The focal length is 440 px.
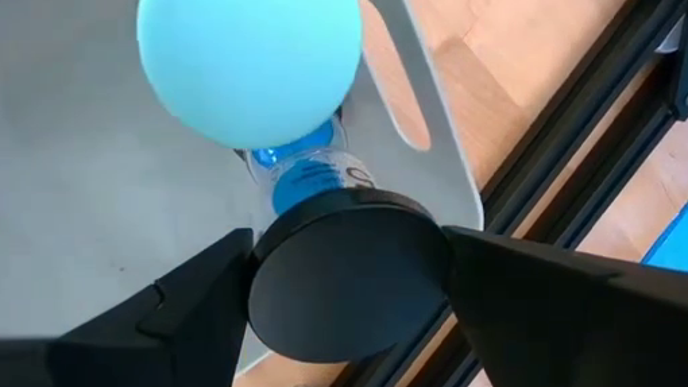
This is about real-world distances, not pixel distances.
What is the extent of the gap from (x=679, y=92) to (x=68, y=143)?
323 mm

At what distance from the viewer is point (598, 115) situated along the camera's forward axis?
0.834 feet

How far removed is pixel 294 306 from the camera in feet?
0.29

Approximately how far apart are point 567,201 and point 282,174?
235 millimetres

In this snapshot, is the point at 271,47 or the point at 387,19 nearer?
the point at 271,47

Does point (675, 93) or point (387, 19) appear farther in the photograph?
point (675, 93)

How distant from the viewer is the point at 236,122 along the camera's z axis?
0.278 ft

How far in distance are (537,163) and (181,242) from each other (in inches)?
7.63

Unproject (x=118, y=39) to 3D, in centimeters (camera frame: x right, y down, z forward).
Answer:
(-8.4, -5.7, 15.3)

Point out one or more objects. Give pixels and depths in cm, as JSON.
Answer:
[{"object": "blue hourglass", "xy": [310, 181], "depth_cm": 10.1}, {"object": "grey tub", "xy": [15, 202], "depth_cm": 15.7}]

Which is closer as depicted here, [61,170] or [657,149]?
[61,170]

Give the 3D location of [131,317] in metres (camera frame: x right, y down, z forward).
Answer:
(-0.031, 0.018, 0.061)

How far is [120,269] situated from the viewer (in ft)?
0.60

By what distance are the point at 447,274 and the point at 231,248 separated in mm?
47

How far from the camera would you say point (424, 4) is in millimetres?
204

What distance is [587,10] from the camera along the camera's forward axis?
0.25 metres

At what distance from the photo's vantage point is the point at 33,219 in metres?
0.16

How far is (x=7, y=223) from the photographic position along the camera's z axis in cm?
15.8
